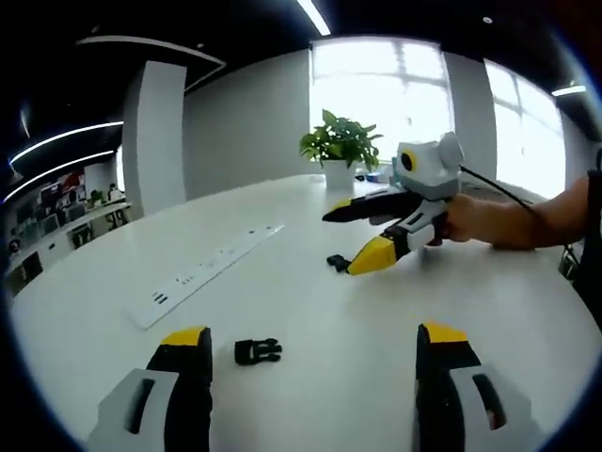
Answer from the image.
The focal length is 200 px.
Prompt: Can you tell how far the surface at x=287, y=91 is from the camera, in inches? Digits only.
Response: 80.5

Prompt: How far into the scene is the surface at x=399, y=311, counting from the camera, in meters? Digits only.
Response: 0.153

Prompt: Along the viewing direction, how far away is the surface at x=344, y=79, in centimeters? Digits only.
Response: 186.0

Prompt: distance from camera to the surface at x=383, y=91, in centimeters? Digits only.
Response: 177.3

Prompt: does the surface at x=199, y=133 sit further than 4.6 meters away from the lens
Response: No

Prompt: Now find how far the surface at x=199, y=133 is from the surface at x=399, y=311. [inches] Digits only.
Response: 141.8

